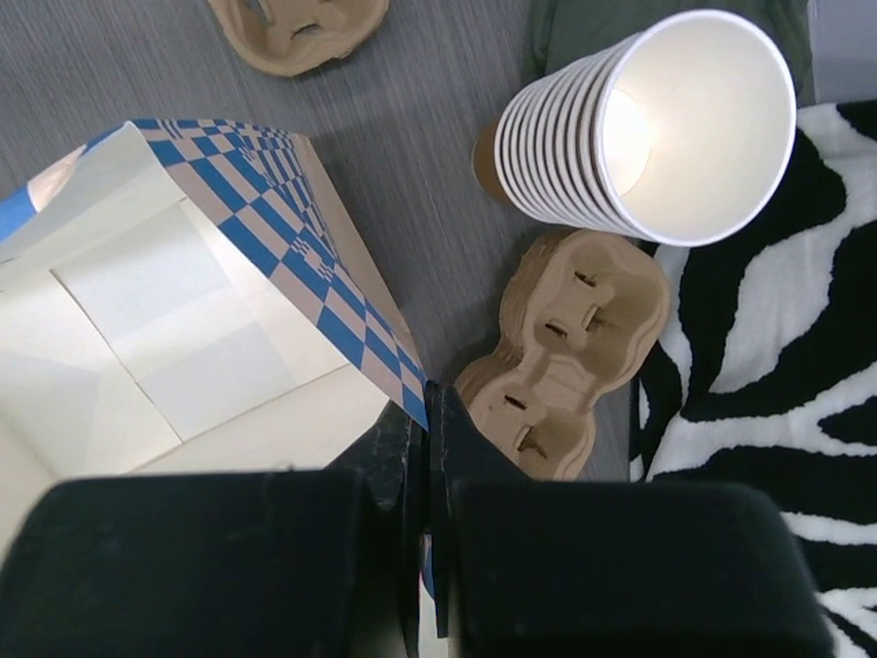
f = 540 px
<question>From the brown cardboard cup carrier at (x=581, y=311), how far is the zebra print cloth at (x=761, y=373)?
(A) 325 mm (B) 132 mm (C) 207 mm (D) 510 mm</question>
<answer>B</answer>
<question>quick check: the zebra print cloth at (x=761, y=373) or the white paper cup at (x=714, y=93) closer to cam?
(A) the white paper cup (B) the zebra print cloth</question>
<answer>A</answer>
